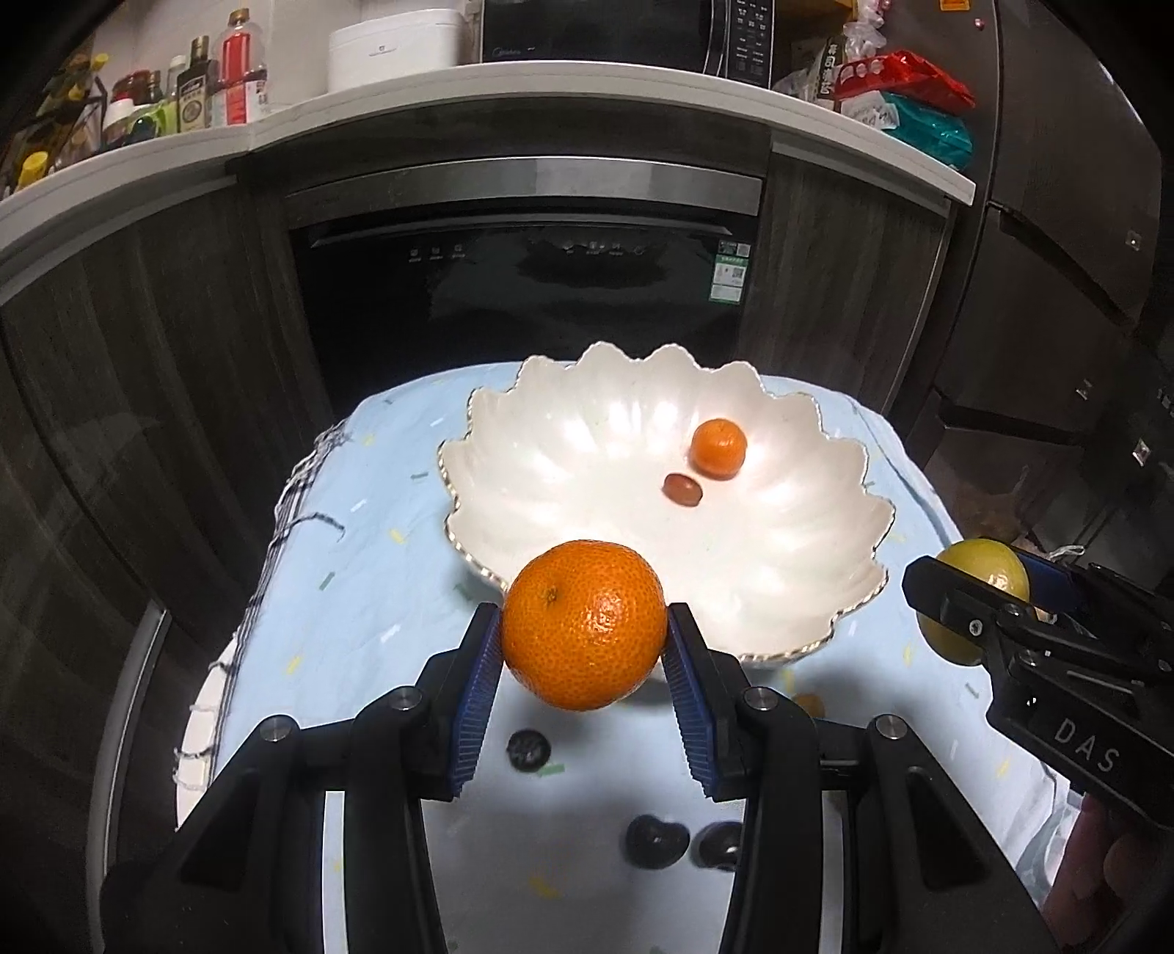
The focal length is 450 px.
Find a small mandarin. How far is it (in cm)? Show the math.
Location: (719, 442)
Edges: (712, 478), (724, 418)
Apparent size = √((724 - 712)² + (478 - 418)²) = 61 px
Real size ≈ 4.7 cm
Depth = focal length × real size / apparent size = 450 × 4.7 / 61 = 34.7 cm
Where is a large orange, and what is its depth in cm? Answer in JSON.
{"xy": [585, 617], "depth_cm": 10.0}
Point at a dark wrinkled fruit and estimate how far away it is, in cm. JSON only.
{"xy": [654, 842], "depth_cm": 14.9}
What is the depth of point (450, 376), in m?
0.440
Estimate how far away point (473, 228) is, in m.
0.444
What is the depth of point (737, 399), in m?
0.353
